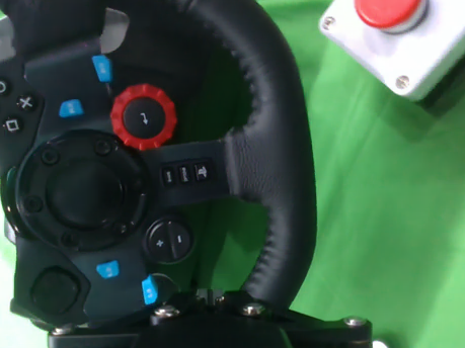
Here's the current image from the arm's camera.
Operator: What distance is the hub at pixel column 83, row 191 from the camera at?
Robot: 25.4 cm.
Operator: Is the breadth of the hub at pixel column 83, row 191 smaller than 15 cm?
Robot: Yep.
